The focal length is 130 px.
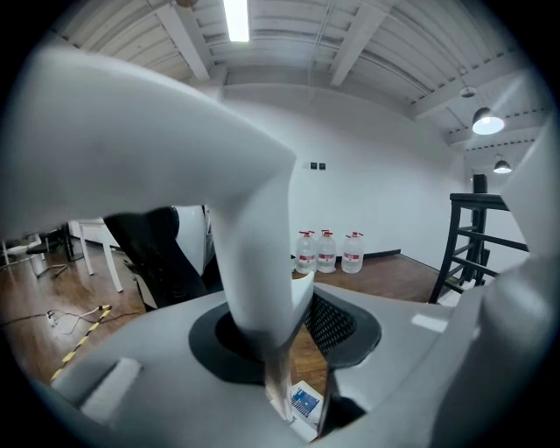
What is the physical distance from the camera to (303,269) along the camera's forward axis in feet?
5.09

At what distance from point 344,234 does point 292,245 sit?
775mm

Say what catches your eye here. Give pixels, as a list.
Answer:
- tray (304, 404)

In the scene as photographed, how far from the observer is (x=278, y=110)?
4.866 ft

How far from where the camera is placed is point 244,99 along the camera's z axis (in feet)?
4.64

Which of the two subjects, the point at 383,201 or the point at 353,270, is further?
the point at 383,201

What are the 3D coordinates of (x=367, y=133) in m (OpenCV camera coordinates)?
(1.336, -1.332, 1.581)

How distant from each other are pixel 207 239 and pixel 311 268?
1328 mm

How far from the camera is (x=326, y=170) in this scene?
1.66 m

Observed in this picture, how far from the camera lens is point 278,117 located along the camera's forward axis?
59.20 inches

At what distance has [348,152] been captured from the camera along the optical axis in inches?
64.11

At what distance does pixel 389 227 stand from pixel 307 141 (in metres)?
1.89

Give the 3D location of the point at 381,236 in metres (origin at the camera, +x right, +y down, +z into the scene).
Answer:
(1.671, 0.266, 1.856)

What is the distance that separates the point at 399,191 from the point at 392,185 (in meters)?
0.20

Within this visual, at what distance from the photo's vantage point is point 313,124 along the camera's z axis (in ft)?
5.06

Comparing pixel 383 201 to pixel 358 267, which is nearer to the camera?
pixel 358 267

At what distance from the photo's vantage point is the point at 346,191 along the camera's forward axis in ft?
5.63
